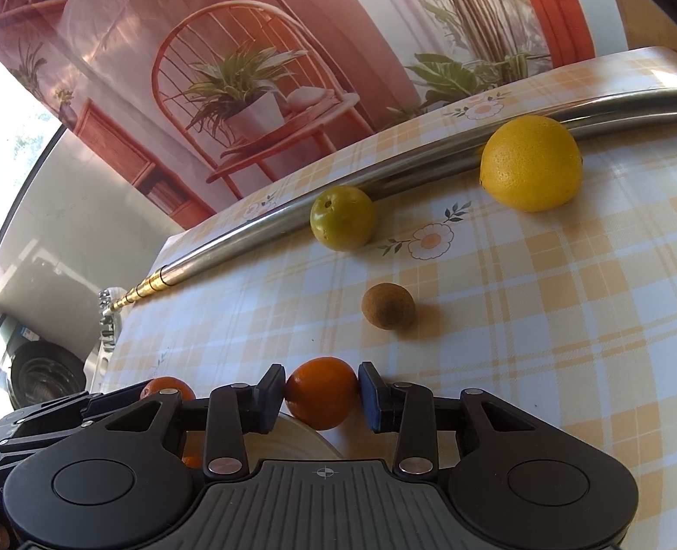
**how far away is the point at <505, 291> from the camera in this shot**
It's about 15.3 centimetres away.

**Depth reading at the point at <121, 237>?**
109.3 centimetres, roughly.

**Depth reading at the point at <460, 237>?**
Roughly 18.9 centimetres.

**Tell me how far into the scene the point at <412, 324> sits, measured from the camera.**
17.5 centimetres, roughly.

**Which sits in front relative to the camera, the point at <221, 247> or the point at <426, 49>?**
That's the point at <221, 247>.

